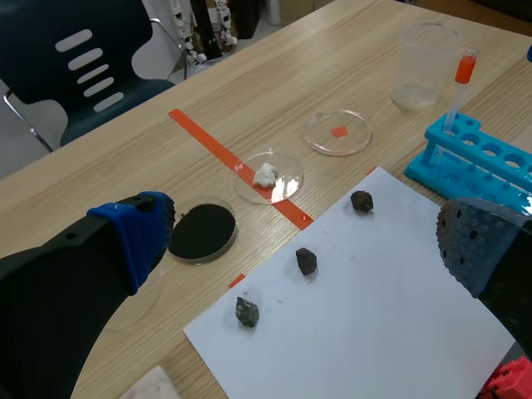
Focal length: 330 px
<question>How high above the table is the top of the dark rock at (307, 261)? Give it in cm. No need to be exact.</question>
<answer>2</answer>
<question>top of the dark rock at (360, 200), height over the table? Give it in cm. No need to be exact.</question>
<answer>2</answer>
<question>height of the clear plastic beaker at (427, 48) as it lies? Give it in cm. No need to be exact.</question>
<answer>9</answer>
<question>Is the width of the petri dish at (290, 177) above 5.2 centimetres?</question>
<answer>Yes</answer>
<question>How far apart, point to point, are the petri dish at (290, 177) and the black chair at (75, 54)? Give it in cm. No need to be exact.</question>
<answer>88</answer>
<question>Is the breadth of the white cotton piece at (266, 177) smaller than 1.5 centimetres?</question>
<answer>No</answer>
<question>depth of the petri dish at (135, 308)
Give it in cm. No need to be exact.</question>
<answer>34</answer>
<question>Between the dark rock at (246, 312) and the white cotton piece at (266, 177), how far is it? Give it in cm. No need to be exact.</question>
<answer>17</answer>
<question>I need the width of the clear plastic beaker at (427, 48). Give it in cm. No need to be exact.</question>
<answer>7</answer>
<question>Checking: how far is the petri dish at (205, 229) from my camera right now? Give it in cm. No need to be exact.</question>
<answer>38</answer>
